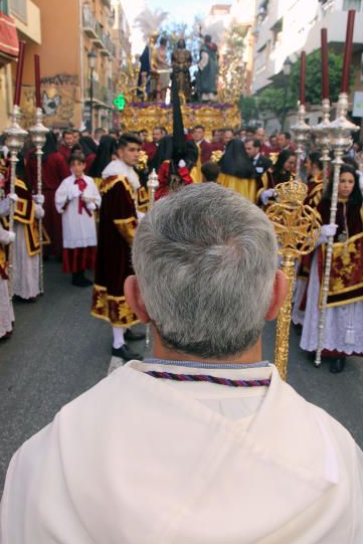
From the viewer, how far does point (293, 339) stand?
210 inches

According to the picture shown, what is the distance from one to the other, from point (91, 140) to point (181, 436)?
403 inches

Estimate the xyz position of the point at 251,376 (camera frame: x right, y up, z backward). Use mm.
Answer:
(126, -186, -945)

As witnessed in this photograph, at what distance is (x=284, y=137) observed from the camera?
32.5ft

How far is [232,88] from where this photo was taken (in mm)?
12715

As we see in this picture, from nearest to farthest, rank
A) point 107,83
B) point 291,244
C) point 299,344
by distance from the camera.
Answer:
point 291,244 → point 299,344 → point 107,83

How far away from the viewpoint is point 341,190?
439 centimetres

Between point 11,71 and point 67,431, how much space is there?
20.9 metres

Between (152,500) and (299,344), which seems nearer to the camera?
(152,500)

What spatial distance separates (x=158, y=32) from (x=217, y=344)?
45.8 ft

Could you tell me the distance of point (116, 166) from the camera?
4.58 meters

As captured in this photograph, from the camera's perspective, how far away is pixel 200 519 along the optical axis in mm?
782

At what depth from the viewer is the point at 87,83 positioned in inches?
1046

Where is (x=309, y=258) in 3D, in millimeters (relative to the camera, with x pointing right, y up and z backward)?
(1228, 125, -5094)

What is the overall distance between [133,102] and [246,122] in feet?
112

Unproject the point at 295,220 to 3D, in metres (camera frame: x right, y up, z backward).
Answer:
(0.60, 0.27, -2.80)

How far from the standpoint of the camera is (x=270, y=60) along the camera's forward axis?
123 ft

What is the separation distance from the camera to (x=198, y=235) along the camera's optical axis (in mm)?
935

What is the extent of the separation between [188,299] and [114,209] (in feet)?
12.0

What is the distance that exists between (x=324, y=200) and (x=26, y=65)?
21999mm

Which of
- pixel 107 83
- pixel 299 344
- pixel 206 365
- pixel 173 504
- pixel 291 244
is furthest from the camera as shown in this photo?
pixel 107 83

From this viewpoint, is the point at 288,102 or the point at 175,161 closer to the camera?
the point at 175,161
